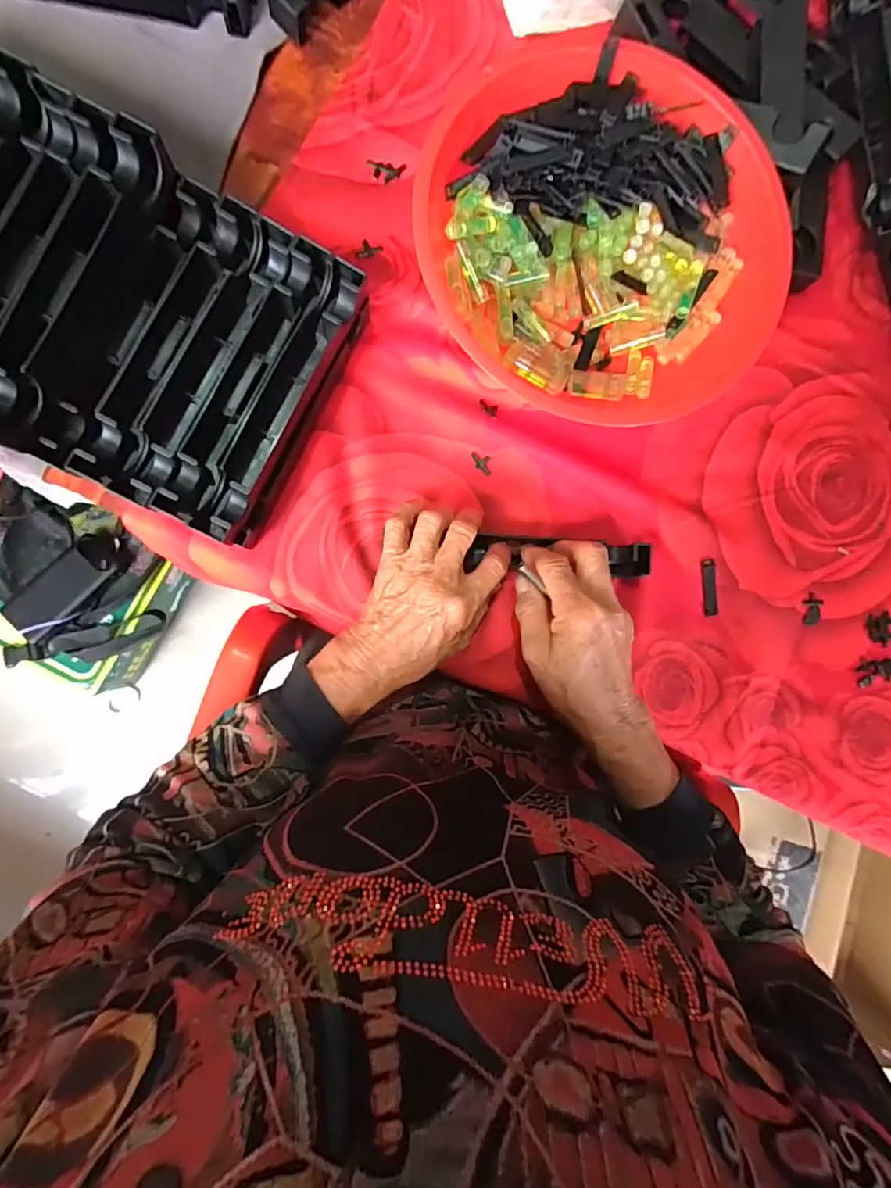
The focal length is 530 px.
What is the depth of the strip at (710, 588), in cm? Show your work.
Edge pixels: (707, 558), (711, 617)
Real span ~ 4.7 cm
Span in the image = sqrt((711 - 707)**2 + (617 - 558)**2) = 59 px
Distance = focal length * real span / span in the image = 530 * 4.7 / 59 = 42.2 cm
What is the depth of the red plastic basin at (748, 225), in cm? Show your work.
Edge pixels: (600, 26), (600, 427)
Real span ~ 28.6 cm
Span in the image = 427 - 26 = 401 px
Distance = focal length * real span / span in the image = 530 * 28.6 / 401 = 37.8 cm
